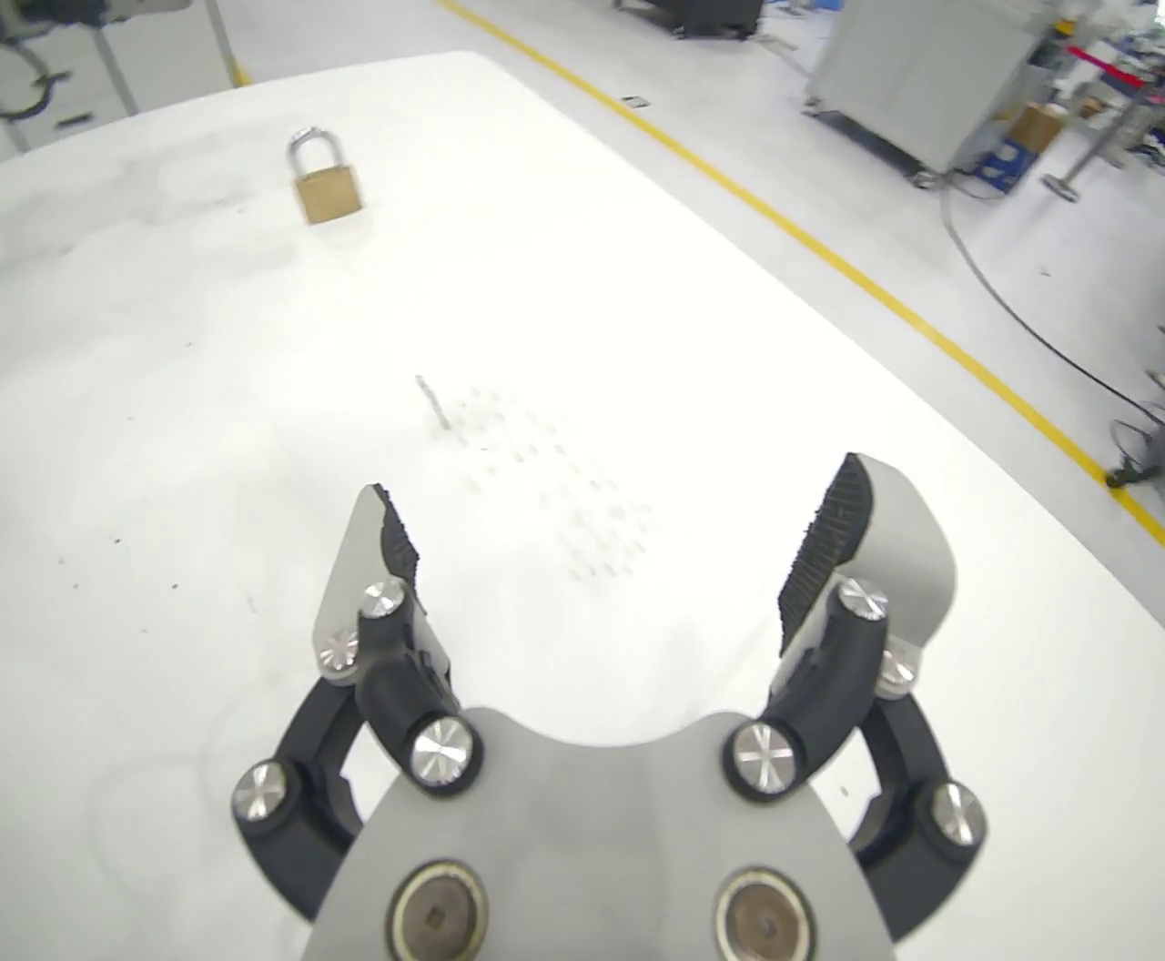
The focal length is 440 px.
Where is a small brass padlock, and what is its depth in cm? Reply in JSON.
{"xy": [329, 195], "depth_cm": 32.3}
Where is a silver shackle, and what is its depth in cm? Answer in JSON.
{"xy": [301, 138], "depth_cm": 28.8}
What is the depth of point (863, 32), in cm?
214.8
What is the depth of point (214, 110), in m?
0.403
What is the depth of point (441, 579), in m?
0.208
